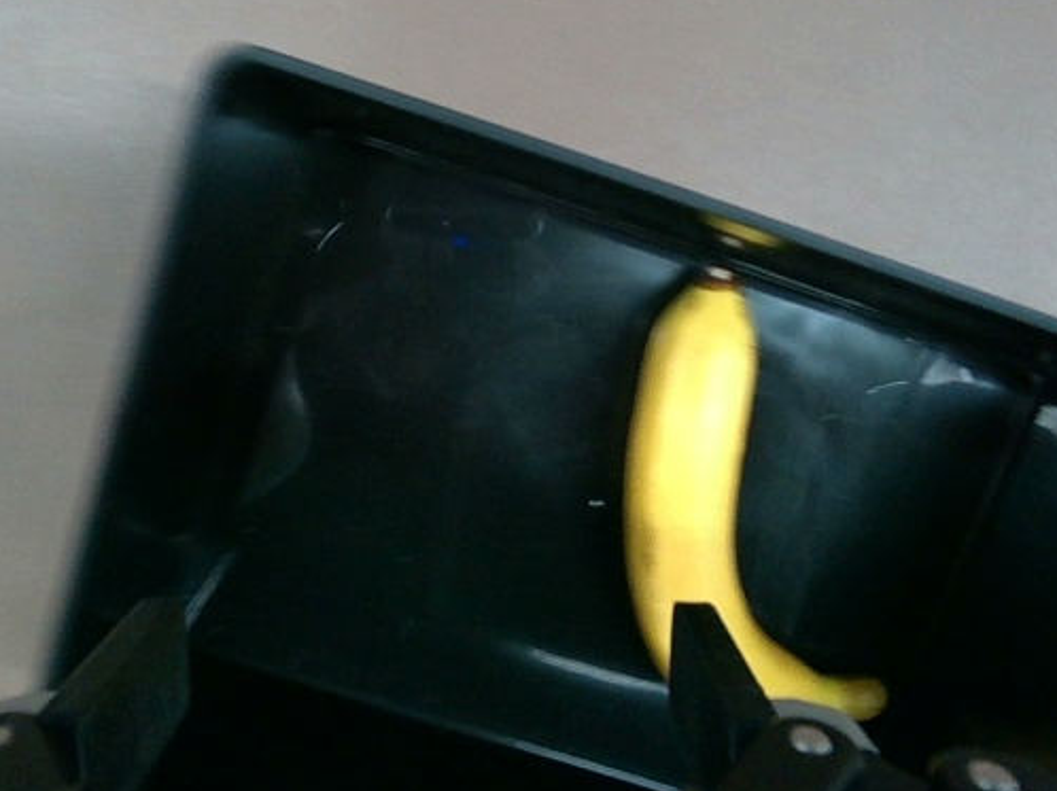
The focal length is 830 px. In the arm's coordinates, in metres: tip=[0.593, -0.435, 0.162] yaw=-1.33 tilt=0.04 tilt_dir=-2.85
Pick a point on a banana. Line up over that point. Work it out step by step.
Banana: at (699, 476)
Spot straight below the gripper: (453, 440)
Error right in the picture ~ 0.088 m
Error up in the picture ~ -0.004 m
Picture right, in the arm's axes = (cos(yaw), sin(yaw)) = (cos(-1.33), sin(-1.33)) = (0.238, -0.971)
Picture up, in the arm's axes = (-sin(yaw), cos(yaw)) = (0.971, 0.238)
Move = error right * picture right + error up * picture up = 0.088 * (0.238, -0.971) + (-0.004) * (0.971, 0.238) = (0.017, -0.086) m
New position = tip + move = (0.593, -0.435) + (0.017, -0.086) = (0.610, -0.521) m
Length of the move = sqrt(0.017**2 + (-0.086)**2) = 0.088 m
Lined up before moving (within 0.02 m)? 0.088 >= 0.02, so no
